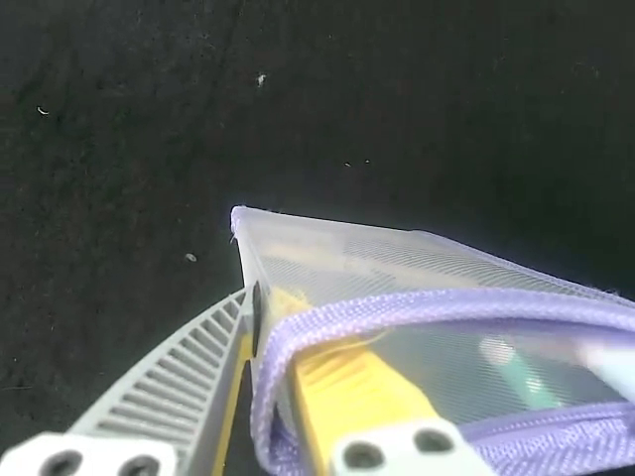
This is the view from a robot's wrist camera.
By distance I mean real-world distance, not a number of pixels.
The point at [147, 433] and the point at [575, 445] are 0.12 m apart.
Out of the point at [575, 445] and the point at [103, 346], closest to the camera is the point at [575, 445].
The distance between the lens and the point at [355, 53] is 0.30 m.
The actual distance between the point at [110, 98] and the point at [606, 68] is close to 0.34 m.
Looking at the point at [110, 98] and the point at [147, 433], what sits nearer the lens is the point at [147, 433].
